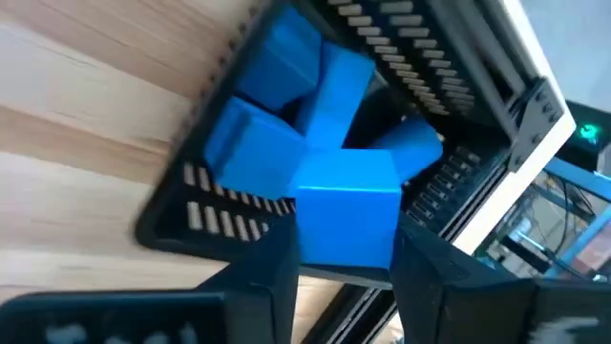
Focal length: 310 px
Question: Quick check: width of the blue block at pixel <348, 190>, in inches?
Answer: 1.2 inches

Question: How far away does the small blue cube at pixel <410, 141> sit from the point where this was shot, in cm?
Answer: 16.4 centimeters

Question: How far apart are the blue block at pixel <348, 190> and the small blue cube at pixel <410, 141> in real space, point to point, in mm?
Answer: 89 millimeters

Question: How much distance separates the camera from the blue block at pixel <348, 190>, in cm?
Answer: 8.8 centimeters

